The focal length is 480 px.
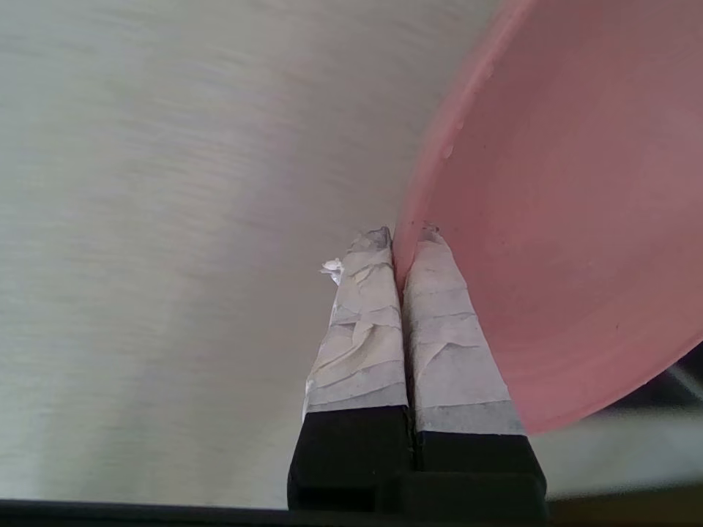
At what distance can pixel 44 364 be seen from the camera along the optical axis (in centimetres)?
21.7

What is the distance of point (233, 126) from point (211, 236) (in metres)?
0.051

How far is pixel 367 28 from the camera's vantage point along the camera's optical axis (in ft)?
0.659

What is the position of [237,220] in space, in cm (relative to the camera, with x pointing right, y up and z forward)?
(-5.3, 2.0, 21.9)

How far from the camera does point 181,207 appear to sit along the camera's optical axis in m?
0.206

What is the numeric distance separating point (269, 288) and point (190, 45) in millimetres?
116

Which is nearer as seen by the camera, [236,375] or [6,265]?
[6,265]

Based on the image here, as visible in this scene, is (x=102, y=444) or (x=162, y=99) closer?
(x=162, y=99)

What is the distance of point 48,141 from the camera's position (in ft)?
0.576

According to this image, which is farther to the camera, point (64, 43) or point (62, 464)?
point (62, 464)

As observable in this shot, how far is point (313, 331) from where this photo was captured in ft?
0.867

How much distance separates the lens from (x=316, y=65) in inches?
7.83

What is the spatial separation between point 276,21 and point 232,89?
0.102 ft

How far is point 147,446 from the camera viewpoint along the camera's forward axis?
0.853 ft

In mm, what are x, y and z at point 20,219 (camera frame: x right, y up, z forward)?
(-131, 18, 185)

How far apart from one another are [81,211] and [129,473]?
0.159 metres

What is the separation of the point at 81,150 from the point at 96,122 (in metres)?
0.013

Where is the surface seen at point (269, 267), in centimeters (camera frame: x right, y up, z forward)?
(-4.1, -0.2, 23.7)

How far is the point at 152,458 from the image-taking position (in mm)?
265

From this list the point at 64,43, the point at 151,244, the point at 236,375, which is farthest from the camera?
the point at 236,375

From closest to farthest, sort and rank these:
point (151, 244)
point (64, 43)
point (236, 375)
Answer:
point (64, 43) < point (151, 244) < point (236, 375)

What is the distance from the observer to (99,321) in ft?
0.711
